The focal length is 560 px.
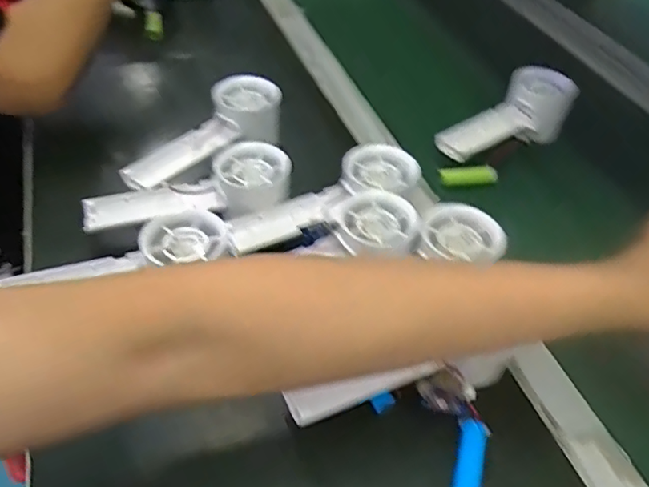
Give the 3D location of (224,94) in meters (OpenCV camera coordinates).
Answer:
(-0.091, -0.136, 0.516)

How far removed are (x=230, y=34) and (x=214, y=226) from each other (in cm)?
43.6

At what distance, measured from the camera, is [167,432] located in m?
0.451

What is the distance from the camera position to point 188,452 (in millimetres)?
471

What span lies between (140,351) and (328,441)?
0.330m

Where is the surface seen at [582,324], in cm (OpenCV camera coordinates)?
(13.4, 4.2, 29.2)

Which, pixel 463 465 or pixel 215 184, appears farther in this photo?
pixel 215 184

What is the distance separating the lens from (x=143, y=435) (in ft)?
1.442

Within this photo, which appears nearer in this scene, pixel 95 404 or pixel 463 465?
pixel 95 404

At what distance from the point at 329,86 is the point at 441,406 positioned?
43.5 cm

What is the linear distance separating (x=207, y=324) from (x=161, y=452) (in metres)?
0.264

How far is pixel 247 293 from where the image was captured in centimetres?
25.0

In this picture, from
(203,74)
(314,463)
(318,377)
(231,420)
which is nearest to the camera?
(318,377)

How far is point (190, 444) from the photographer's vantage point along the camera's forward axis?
466mm

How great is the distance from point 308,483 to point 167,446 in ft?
0.476

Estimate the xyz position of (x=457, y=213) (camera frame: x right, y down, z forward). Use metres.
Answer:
(0.097, -0.022, 0.410)

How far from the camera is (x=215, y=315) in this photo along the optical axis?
0.808 ft

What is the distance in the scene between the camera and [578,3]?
1.141 m

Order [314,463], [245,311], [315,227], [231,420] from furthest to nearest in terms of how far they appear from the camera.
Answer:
[314,463]
[231,420]
[315,227]
[245,311]

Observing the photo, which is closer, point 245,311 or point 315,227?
point 245,311

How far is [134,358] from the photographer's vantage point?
0.232 m

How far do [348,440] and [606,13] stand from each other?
99.9 cm

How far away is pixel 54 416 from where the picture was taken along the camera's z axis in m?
0.217
